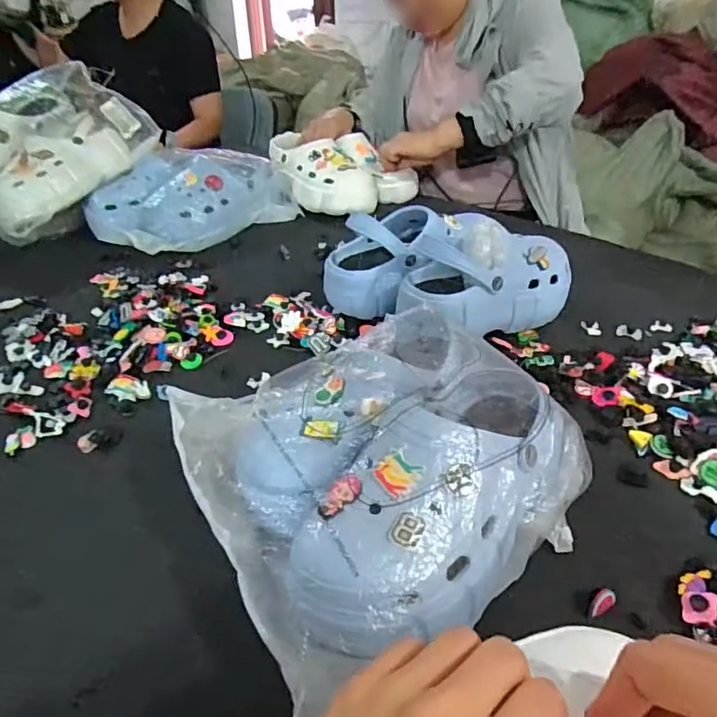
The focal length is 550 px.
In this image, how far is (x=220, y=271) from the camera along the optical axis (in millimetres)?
802

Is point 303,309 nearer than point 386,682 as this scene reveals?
No

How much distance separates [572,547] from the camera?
41.8 centimetres

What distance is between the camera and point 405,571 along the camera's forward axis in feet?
1.07

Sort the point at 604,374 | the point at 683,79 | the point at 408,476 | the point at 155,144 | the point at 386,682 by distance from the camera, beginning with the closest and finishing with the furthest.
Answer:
the point at 386,682
the point at 408,476
the point at 604,374
the point at 155,144
the point at 683,79

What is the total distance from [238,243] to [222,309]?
230 millimetres

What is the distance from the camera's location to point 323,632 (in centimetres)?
30.8

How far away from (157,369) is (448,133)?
62.8cm

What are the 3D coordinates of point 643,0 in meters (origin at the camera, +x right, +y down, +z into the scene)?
(1.196, -1.503, 2.293)

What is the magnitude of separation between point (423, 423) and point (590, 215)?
156.3 cm

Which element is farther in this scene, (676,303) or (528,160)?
(528,160)

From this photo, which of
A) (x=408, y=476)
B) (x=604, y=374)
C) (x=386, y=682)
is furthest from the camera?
(x=604, y=374)

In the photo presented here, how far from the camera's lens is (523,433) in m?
0.40

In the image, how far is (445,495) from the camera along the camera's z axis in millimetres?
351

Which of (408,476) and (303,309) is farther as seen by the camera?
(303,309)

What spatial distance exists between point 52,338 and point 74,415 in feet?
0.50

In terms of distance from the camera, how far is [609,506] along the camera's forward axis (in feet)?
1.50

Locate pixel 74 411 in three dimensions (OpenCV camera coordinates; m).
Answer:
(-0.286, 0.054, 0.551)

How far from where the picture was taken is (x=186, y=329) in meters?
0.65

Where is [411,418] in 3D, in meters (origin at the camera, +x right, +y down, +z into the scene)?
(0.037, 0.042, 0.377)

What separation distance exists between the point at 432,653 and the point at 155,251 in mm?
708

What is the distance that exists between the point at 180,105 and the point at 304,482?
5.189 feet

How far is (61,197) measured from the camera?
2.537 ft
